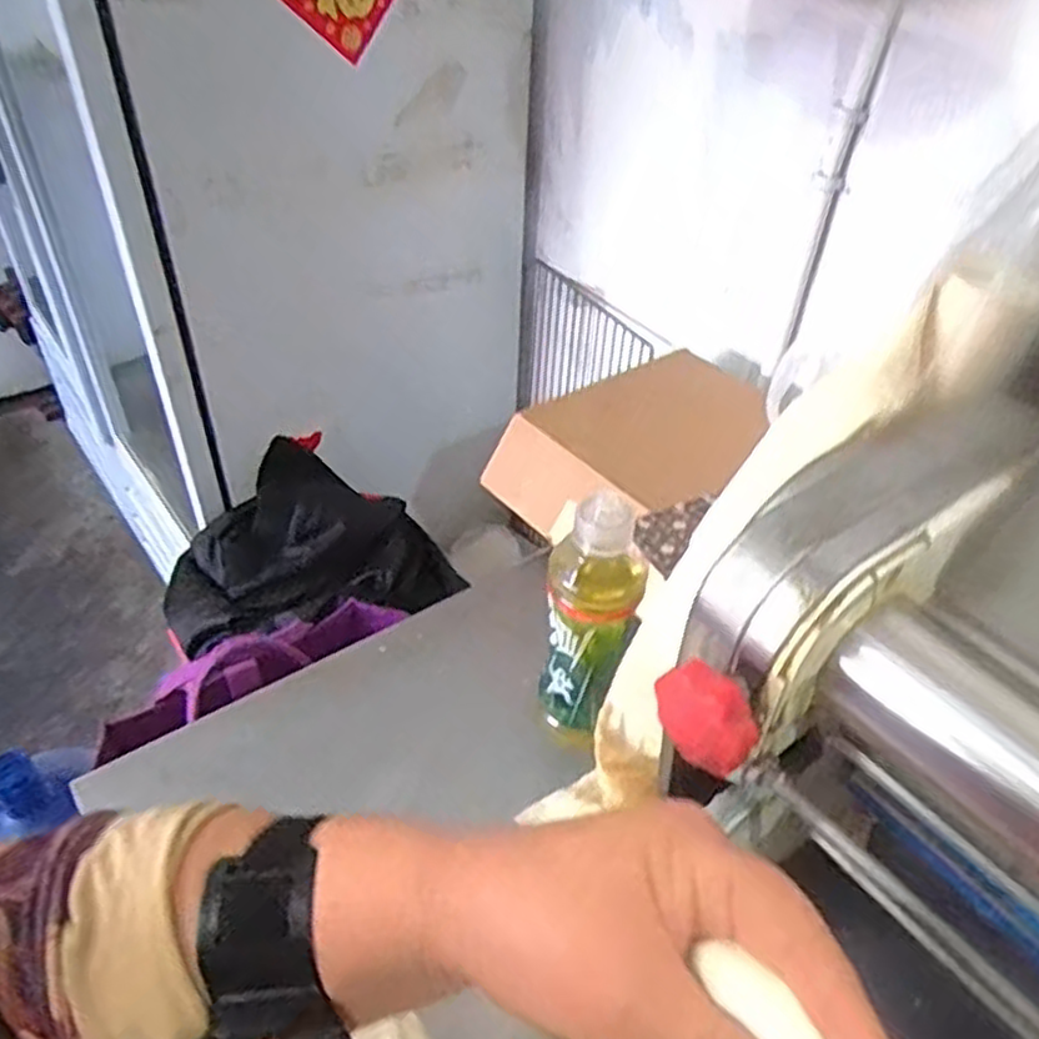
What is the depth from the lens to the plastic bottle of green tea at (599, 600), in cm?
63.5
